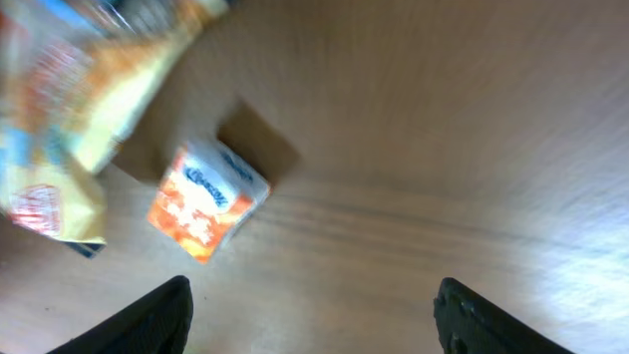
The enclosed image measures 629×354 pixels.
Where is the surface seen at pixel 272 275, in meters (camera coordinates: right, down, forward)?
(-0.032, 0.075, 0.246)

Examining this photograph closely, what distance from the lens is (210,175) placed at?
17.9 cm

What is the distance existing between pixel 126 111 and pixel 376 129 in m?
0.15

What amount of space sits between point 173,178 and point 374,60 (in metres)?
0.13

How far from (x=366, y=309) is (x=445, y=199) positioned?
0.341 feet

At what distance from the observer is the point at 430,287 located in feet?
0.66

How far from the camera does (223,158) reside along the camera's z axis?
18.8 centimetres

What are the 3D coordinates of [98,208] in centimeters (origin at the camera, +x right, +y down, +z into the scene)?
(-15.1, 2.2, 22.4)

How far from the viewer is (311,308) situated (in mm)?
248

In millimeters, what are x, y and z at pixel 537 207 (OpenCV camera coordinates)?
(110, 15, 159)

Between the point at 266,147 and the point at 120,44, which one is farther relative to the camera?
the point at 266,147

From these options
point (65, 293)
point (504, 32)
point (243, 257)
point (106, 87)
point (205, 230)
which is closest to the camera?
point (504, 32)

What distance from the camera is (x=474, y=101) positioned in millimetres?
147

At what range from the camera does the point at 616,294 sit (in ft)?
0.54

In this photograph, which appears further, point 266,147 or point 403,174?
point 266,147

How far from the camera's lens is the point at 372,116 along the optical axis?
16.6 centimetres

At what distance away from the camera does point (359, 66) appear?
0.16 metres

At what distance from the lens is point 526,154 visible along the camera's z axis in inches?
5.90

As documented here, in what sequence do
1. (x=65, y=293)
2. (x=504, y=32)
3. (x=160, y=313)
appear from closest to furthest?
1. (x=160, y=313)
2. (x=504, y=32)
3. (x=65, y=293)

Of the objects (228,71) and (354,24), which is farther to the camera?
(228,71)

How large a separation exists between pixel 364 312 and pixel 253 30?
7.70 inches

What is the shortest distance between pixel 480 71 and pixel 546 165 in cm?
5.4

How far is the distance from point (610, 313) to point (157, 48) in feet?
0.88
